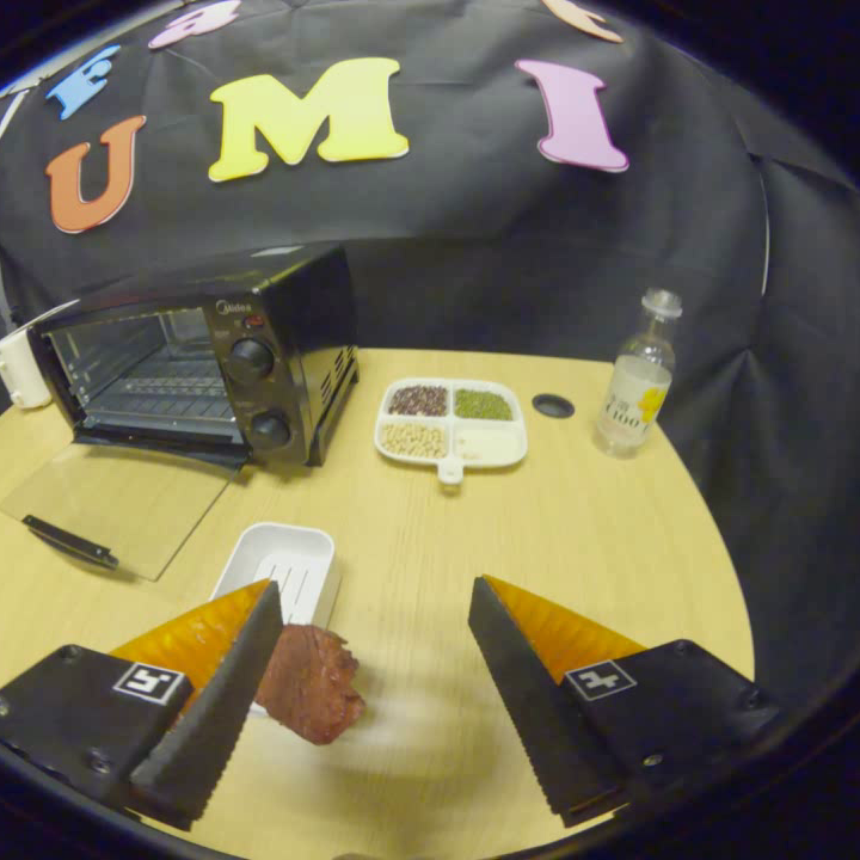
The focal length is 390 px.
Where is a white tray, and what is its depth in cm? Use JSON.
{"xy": [487, 443], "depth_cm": 38.0}
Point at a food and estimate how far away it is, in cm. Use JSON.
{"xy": [412, 440], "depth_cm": 38.9}
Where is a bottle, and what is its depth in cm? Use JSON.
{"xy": [646, 356], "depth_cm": 28.6}
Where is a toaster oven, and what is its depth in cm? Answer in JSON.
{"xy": [195, 362], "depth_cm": 49.3}
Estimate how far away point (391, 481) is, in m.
0.361
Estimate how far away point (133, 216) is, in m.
0.525
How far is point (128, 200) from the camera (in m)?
0.498
